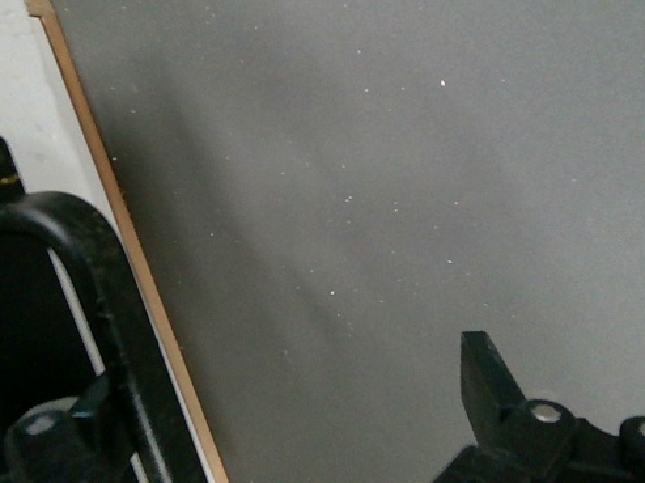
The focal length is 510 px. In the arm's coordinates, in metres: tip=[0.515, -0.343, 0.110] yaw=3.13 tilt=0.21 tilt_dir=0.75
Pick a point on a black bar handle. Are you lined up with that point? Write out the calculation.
Black bar handle: at (87, 262)
Going straight down, the gripper lands at: (361, 236)
Offset right in the picture ≈ -0.039 m
Offset up in the picture ≈ 0.055 m (as if seen from straight overhead; perspective puts the point's pixel below the landing spot)
Picture right, in the arm's axes = (cos(yaw), sin(yaw)) = (cos(3.13), sin(3.13)) = (-1.000, 0.012)
Picture up, in the arm's axes = (-sin(yaw), cos(yaw)) = (-0.012, -1.000)
Move = offset right * picture right + offset up * picture up = -0.039 * (-1.000, 0.012) + 0.055 * (-0.012, -1.000) = (0.038, -0.055) m
New position = tip + move = (0.515, -0.343) + (0.038, -0.055) = (0.553, -0.398) m
Length of the move = sqrt(0.038^2 + (-0.055)^2) = 0.067 m
Lined up (within 0.02 m)? 0.067 >= 0.02, so no
